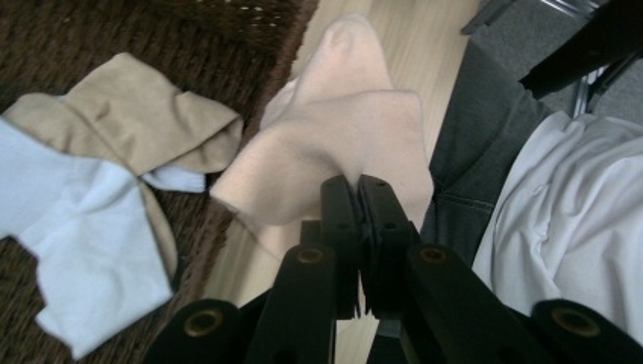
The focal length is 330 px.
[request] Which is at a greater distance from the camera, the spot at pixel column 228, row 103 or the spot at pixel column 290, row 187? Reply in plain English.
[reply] The spot at pixel column 228, row 103 is the farther one.
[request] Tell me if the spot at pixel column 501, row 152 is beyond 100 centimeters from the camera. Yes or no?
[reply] no
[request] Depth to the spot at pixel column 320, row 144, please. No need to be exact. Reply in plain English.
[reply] Depth: 12 centimeters.
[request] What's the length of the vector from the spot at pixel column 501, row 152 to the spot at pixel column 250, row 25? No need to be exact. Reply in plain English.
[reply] Around 33 centimeters, point to point.
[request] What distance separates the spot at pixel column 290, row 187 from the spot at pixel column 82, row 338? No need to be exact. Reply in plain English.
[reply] About 22 centimeters apart.
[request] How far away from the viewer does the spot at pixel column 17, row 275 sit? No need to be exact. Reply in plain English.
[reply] Around 24 centimeters.
